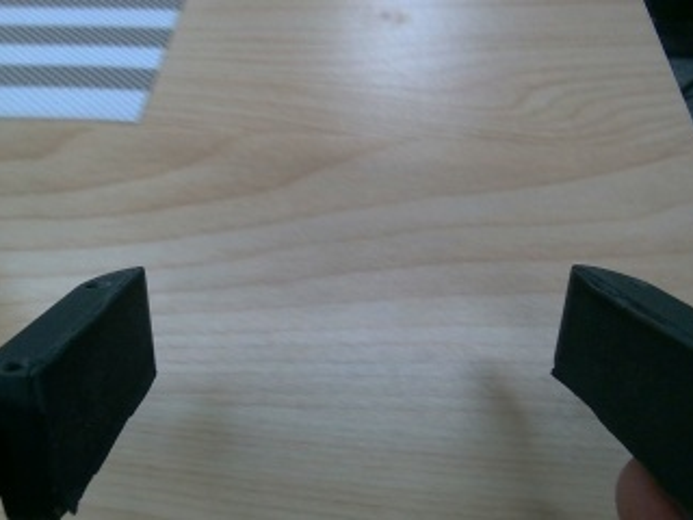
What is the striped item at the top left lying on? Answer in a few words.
On the table

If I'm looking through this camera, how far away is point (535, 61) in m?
approximately 0.171 metres

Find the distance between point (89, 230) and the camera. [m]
approximately 0.134 metres

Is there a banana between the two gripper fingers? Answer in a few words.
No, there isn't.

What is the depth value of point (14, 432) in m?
approximately 0.057 metres

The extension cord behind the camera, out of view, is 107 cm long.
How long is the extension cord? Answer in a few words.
107 cm

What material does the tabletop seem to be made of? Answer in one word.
Wood

